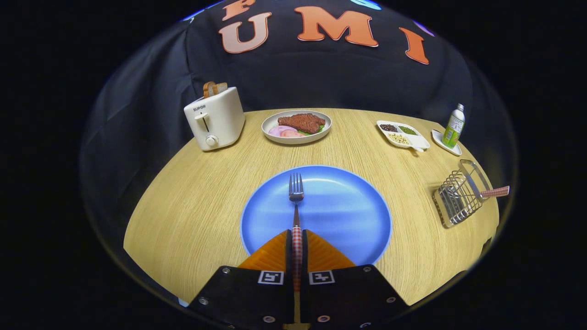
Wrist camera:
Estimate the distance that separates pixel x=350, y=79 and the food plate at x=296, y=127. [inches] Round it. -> 16
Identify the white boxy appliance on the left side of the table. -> It is a toaster.
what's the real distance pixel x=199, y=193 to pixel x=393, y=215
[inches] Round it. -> 15
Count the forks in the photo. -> One fork
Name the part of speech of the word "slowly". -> Adverb
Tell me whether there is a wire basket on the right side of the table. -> Yes, there is
